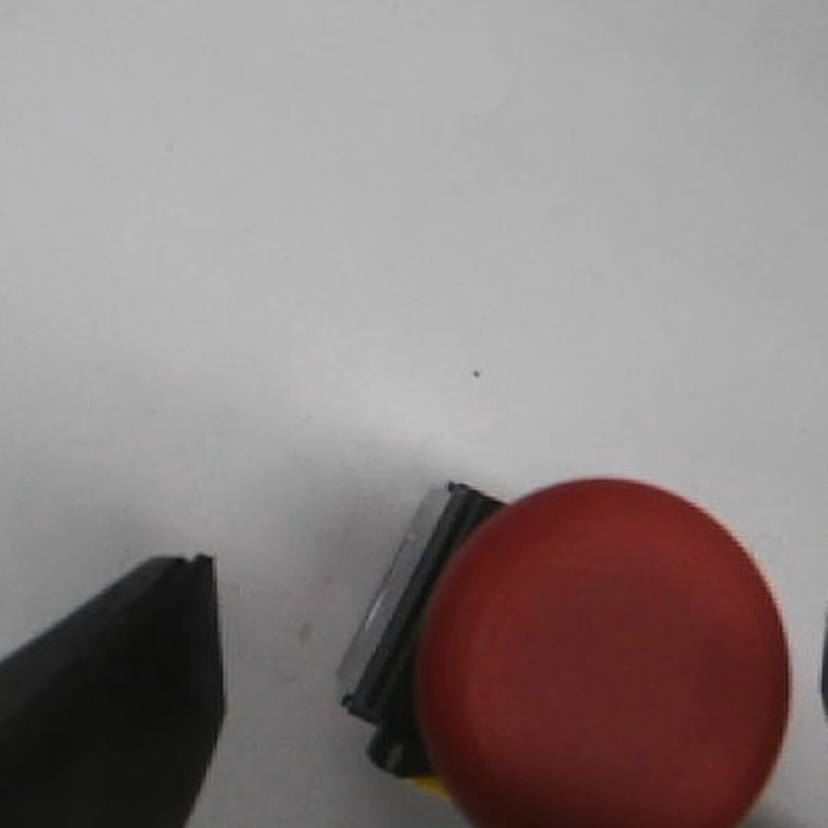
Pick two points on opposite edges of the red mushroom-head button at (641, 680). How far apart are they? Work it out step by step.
True span ~ 3.9 cm
Edges: (418, 680), (789, 680)
Span in the image = 789 - 418 = 371 px
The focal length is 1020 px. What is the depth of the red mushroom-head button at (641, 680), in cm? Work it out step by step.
Depth = focal length * true span / span in the image = 1020 * 3.9 / 371 = 10.7 cm
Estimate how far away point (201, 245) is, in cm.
17.3
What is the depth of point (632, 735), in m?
0.101
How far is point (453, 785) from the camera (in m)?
0.099
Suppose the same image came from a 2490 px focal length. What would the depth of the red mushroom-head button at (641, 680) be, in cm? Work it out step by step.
Depth = focal length * true span / span in the image = 2490 * 3.9 / 371 = 26.2 cm
